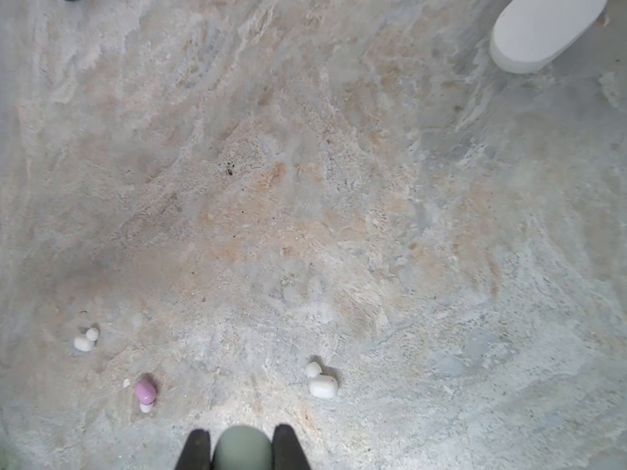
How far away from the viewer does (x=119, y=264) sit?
0.364 metres

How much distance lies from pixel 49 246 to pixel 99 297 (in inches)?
3.63

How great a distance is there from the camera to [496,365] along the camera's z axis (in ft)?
0.937

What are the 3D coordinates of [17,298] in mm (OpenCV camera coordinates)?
(-345, 70, 398)

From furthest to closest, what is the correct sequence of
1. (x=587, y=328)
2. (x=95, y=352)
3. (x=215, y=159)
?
(x=95, y=352) → (x=215, y=159) → (x=587, y=328)

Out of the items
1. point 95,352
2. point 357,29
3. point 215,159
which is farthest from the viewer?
point 95,352

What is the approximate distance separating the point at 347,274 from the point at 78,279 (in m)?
0.282

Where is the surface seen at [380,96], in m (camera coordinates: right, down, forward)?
(0.046, -0.097, 0.309)

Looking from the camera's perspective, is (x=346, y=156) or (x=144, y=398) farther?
(x=144, y=398)

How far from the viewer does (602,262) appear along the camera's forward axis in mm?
275

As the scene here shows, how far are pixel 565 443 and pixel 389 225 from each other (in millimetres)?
159

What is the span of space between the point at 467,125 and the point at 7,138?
49.3 centimetres

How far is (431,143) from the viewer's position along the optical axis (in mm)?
300

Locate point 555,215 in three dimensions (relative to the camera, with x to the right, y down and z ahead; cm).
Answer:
(14.6, -1.2, 28.1)

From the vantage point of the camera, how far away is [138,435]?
35.0 cm

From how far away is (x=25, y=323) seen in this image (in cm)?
39.3

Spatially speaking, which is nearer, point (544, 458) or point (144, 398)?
point (544, 458)

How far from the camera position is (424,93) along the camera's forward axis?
30.2 cm

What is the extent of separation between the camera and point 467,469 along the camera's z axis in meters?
0.287

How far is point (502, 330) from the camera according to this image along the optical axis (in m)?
0.286

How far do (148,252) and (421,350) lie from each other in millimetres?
246

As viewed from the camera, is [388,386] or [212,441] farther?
[212,441]

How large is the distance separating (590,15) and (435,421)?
249 mm
